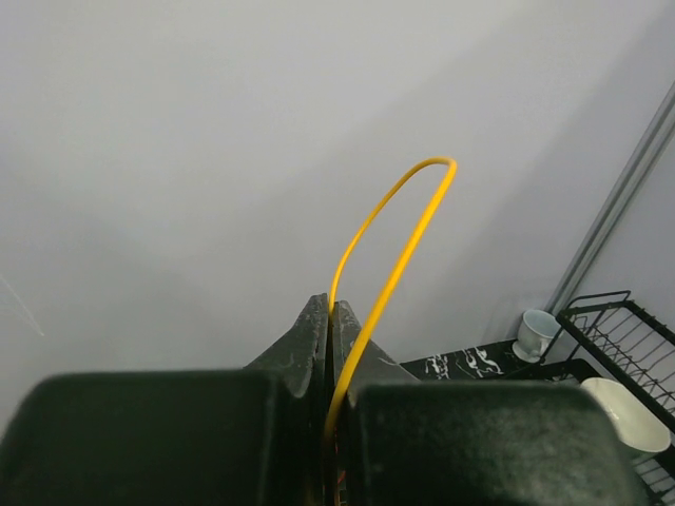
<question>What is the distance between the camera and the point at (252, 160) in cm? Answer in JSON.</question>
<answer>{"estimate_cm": 49.5}</answer>
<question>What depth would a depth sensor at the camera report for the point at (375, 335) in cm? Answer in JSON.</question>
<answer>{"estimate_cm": 10.4}</answer>
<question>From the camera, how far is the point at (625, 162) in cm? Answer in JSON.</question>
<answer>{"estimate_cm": 73.5}</answer>
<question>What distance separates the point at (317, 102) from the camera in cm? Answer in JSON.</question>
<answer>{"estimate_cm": 48.0}</answer>
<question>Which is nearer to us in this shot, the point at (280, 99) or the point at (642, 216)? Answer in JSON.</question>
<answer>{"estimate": "point at (280, 99)"}</answer>
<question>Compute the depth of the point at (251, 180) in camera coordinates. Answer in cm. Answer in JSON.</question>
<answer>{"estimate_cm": 50.9}</answer>
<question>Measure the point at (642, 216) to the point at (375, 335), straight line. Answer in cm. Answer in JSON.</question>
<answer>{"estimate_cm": 86.0}</answer>
